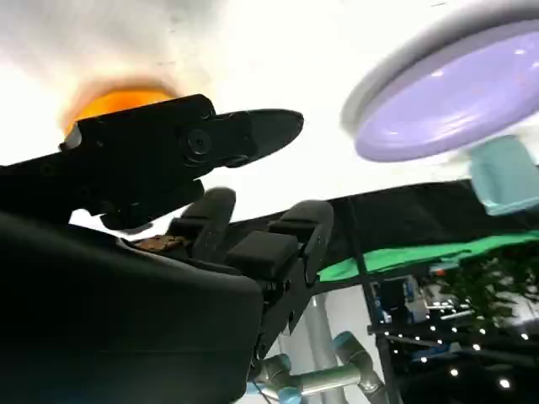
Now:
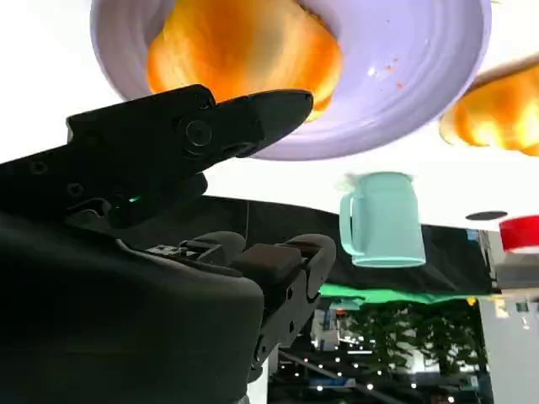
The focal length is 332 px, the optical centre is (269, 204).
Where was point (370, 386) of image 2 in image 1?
[476, 347]
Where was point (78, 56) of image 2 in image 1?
[314, 130]
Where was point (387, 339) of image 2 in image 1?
[485, 292]
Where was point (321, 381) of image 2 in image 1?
[423, 352]
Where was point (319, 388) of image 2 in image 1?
[423, 359]
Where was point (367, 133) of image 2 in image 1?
[497, 119]
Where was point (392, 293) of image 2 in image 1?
[498, 239]
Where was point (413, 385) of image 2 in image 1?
[525, 336]
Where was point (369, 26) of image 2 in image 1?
[508, 62]
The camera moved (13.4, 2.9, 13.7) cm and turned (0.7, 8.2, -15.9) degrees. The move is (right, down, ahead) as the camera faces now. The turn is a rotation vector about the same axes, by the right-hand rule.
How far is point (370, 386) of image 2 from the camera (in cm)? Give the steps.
Same point in image 1: (476, 347)
Lens distortion: small
With the camera's turn undone = (476, 347) rotated by (-0.7, -8.2, 15.9) degrees = (373, 384)
Parallax in x = 373 - 370 = 3 px, too small to triangulate
Depth by eye ~ 465.0 cm
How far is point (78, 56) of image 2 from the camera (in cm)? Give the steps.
Same point in image 1: (314, 130)
Lens distortion: small
With the camera's turn undone = (314, 130) rotated by (-0.7, -8.2, 15.9) degrees = (284, 144)
Parallax in x = 284 - 78 = 206 px
Pixels from centre = 284 - 269 = 15 px
Depth = (focal length * move right - pixels from centre * move ahead) / parallax = (332 * 13.4 - 15 * 13.7) / 206 = (4448.8 - 205.5) / 206 = 4243.3 / 206 = 20.6 cm
